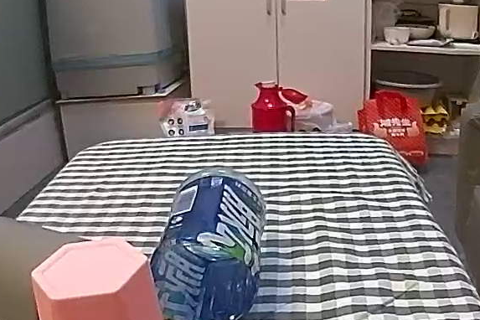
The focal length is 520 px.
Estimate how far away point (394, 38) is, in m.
1.931
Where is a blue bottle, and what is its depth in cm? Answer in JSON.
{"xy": [207, 258], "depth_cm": 29.2}
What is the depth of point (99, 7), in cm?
179.3
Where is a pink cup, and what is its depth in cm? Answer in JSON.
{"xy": [100, 315], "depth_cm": 20.0}
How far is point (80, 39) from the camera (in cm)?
186.9
